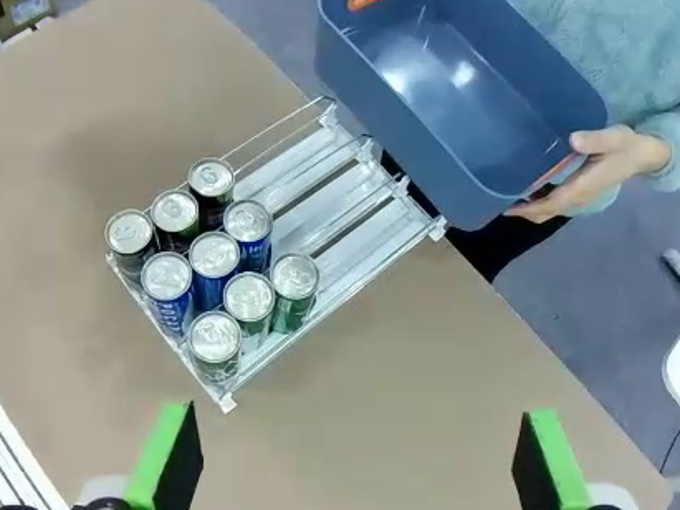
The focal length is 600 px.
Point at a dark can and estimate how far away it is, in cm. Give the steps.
Position in the image: (214, 252)
Edges: (194, 273), (235, 268)
Apparent size = √((235 − 194)² + (273 − 268)²) = 41 px
Actual size ≈ 4.2 cm
Depth = focal length × actual size ÷ apparent size = 600 × 4.2 ÷ 41 = 61.5 cm
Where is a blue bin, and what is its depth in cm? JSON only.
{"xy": [427, 53], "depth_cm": 68.3}
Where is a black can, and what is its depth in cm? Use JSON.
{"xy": [129, 230], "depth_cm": 61.0}
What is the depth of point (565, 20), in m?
0.61
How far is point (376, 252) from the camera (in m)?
0.78
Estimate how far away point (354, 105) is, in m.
0.60
